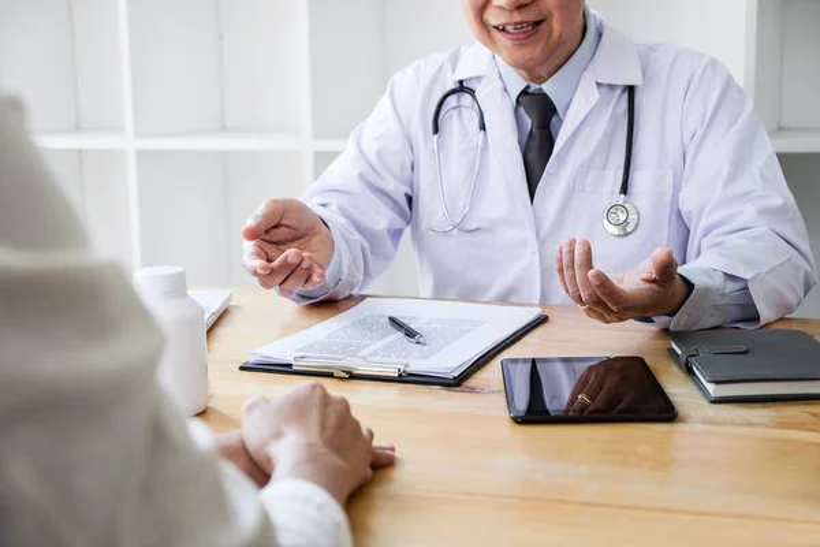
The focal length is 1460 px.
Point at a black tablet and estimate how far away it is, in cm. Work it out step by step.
Position in the image: (584, 390)
Edges: (504, 386), (668, 398)
Apparent size = √((668 - 504)² + (398 - 386)²) = 164 px
Physical size ≈ 17.0 cm
Depth = focal length × physical size / apparent size = 1460 × 17.0 / 164 = 151.3 cm
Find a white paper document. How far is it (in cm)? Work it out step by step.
Position in the image: (391, 345)
Edges: (252, 353), (539, 312)
Apparent size = √((539 - 252)² + (353 - 312)²) = 290 px
Physical size ≈ 34.1 cm
Depth = focal length × physical size / apparent size = 1460 × 34.1 / 290 = 171.7 cm
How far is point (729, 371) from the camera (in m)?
1.512
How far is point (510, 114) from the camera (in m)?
2.197
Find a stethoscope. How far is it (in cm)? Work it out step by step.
Position in the image: (614, 214)
Edges: (433, 151), (627, 189)
Apparent size = √((627 - 433)² + (189 - 151)²) = 198 px
Physical size ≈ 28.6 cm
Depth = focal length × physical size / apparent size = 1460 × 28.6 / 198 = 210.9 cm
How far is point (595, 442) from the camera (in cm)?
139.3
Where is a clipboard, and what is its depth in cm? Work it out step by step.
Position in the image: (387, 367)
Edges: (239, 369), (548, 317)
Apparent size = √((548 - 239)² + (369 - 317)²) = 313 px
Physical size ≈ 34.2 cm
Depth = focal length × physical size / apparent size = 1460 × 34.2 / 313 = 159.5 cm
